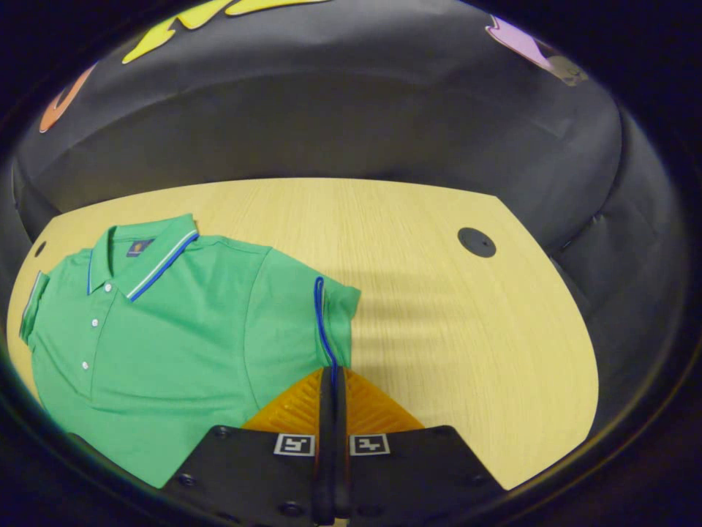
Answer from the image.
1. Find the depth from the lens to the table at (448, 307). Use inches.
7.4 inches
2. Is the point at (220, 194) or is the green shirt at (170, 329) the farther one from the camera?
the point at (220, 194)
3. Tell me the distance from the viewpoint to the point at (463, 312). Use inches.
7.3 inches
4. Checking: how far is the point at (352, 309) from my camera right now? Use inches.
7.1 inches
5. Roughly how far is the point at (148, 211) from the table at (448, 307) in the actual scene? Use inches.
16.7 inches
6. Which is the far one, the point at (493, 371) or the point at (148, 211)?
the point at (148, 211)
